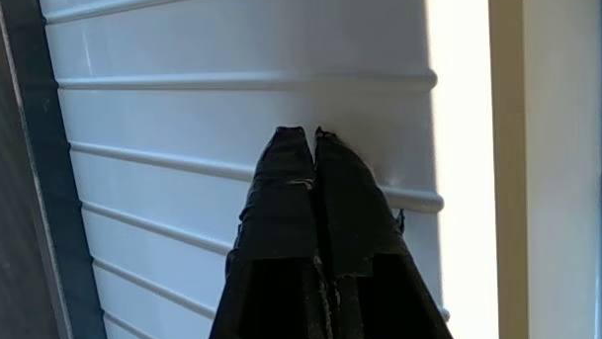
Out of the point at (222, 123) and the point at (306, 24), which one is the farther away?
In this photo, of the point at (222, 123) and the point at (306, 24), the more distant one is the point at (222, 123).
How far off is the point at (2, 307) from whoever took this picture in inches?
The point at (2, 307) has a depth from the camera of 18.2 inches.
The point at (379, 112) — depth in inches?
The point at (379, 112) sits 5.1 inches from the camera.
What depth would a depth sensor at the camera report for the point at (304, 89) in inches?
By my estimate, the point at (304, 89) is 5.4 inches from the camera.
